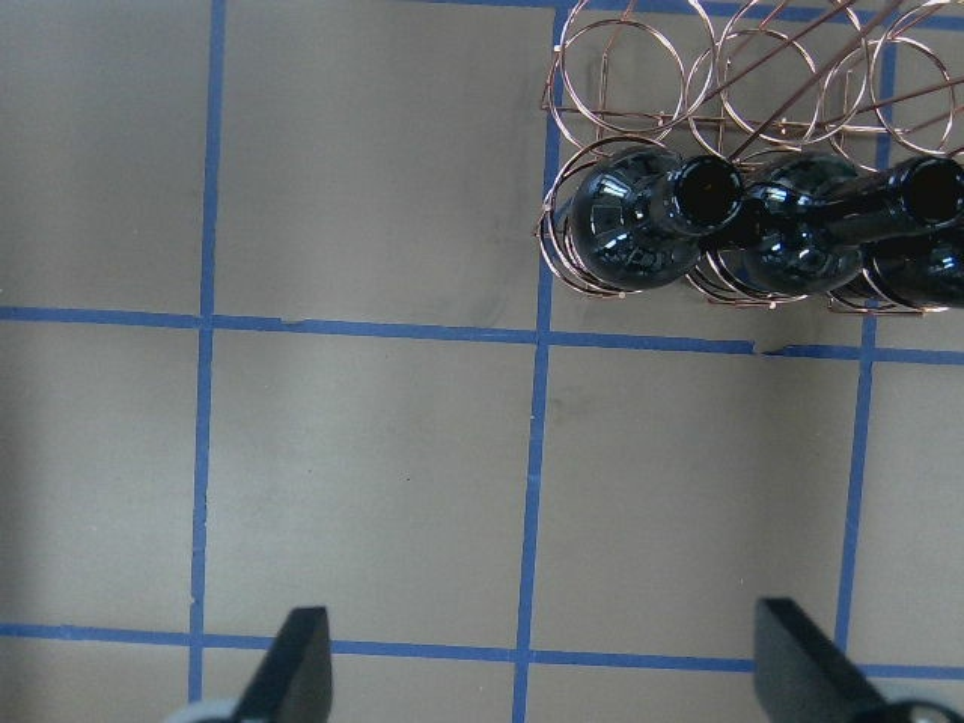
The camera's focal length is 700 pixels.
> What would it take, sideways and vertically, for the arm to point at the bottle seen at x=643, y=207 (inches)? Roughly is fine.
right: 2 inches; up: 5 inches
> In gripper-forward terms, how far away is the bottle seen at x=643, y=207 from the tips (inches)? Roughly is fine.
approximately 7 inches
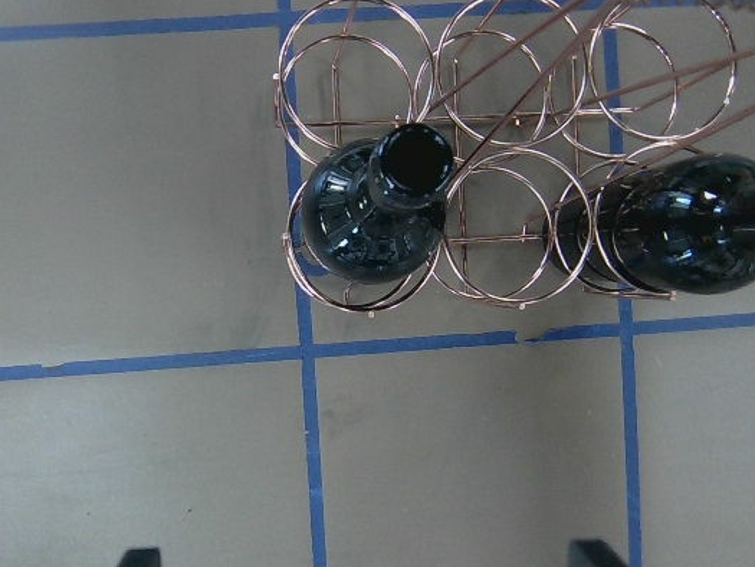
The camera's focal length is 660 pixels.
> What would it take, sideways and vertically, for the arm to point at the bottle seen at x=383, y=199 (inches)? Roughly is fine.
right: 1 inch; up: 4 inches
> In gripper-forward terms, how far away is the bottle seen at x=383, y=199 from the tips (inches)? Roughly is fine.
approximately 4 inches
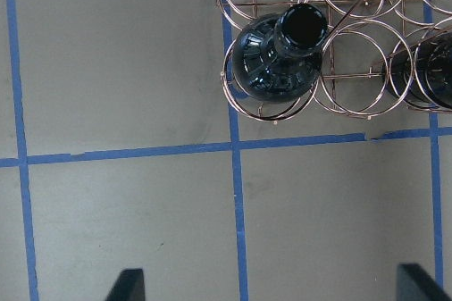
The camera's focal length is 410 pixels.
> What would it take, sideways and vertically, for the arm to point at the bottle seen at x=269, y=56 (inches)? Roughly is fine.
right: 0 inches; up: 4 inches
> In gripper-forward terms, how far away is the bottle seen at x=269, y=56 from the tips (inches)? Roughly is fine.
approximately 6 inches
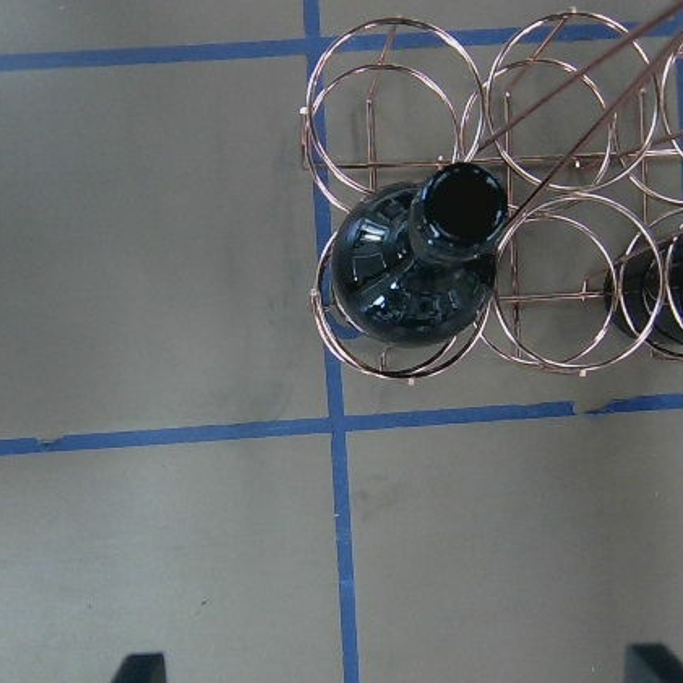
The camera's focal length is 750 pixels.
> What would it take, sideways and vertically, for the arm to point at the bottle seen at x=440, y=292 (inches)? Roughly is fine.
right: 1 inch; up: 3 inches
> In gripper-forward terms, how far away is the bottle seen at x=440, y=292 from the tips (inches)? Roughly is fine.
approximately 6 inches
